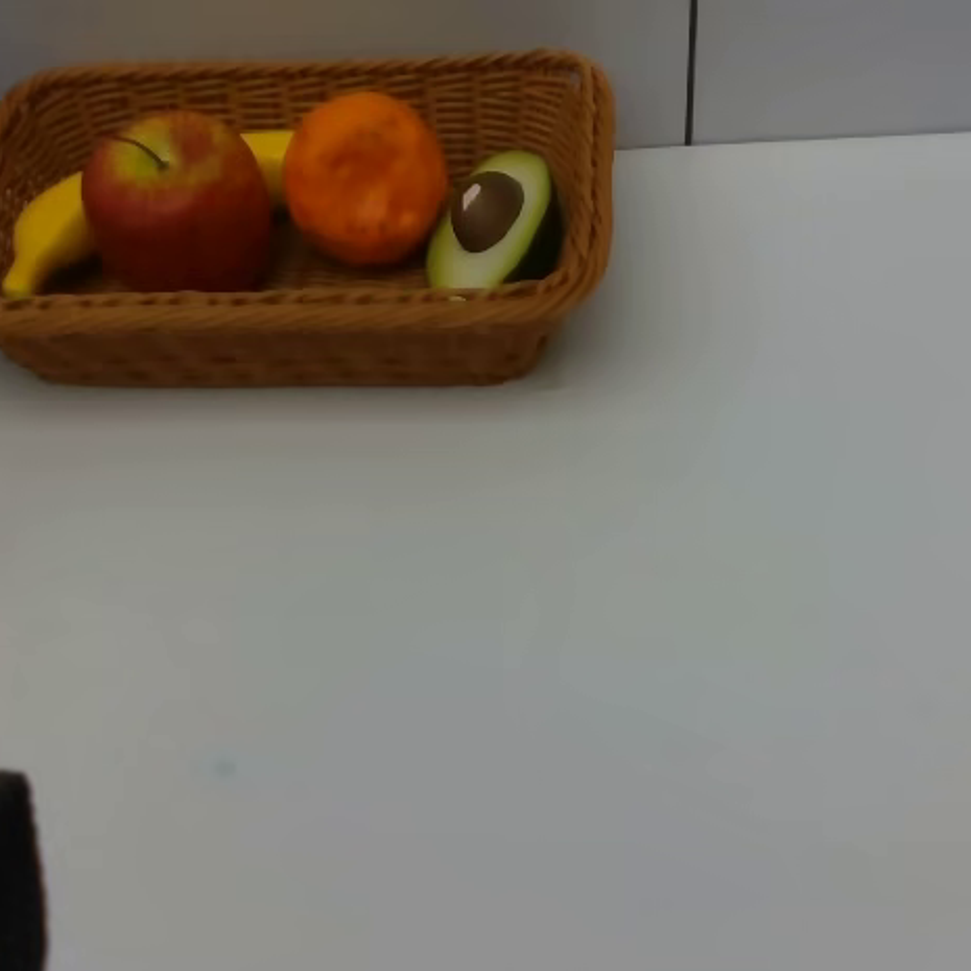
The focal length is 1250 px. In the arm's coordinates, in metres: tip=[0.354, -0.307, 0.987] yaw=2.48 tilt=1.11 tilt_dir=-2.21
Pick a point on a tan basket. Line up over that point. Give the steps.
Tan basket: pixel (255, 345)
Where the gripper would land: below the image
Gap right in the image ≈ -0.113 m
Gap up in the image ≈ 0.339 m
Image right, in the arm's axes = (cos(yaw), sin(yaw)) = (cos(2.48), sin(2.48)) = (-0.789, 0.614)
Image up, in the arm's axes = (-sin(yaw), cos(yaw)) = (-0.614, -0.789)
Move = gap right * image right + gap up * image up = -0.113 * (-0.789, 0.614) + 0.339 * (-0.614, -0.789) = (-0.119, -0.337) m
New position = tip + move = (0.354, -0.307) + (-0.119, -0.337) = (0.235, -0.644) m
Length of the move = sqrt((-0.119)^2 + (-0.337)^2) = 0.357 m
Already lined up (within 0.02 m)? 0.357 >= 0.02, so no
